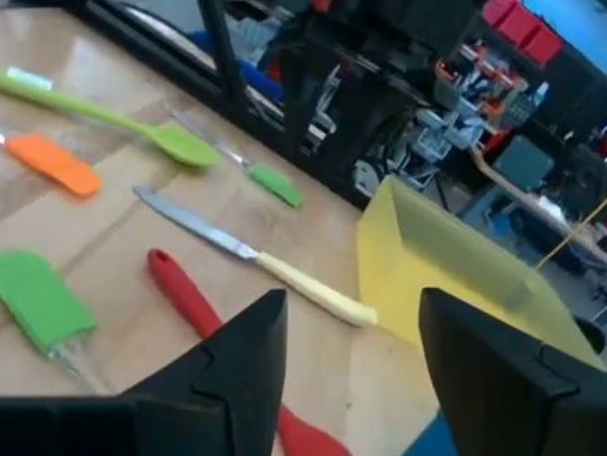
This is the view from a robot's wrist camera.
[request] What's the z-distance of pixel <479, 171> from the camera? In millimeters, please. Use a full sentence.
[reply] Along the camera's viewing axis, pixel <479, 171> is 2167 mm out.
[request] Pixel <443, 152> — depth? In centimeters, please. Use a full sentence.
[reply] The camera sees pixel <443, 152> at a depth of 204.4 cm.
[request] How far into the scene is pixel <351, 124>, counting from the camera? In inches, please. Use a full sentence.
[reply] Pixel <351, 124> has a depth from the camera of 20.1 in.
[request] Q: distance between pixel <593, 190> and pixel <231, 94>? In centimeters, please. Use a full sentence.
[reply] The distance of pixel <593, 190> from pixel <231, 94> is about 241.1 cm.
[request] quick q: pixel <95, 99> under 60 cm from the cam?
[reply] Yes.
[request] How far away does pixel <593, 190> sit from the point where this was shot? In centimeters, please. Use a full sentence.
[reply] Pixel <593, 190> lies at roughly 231.0 cm from the camera.
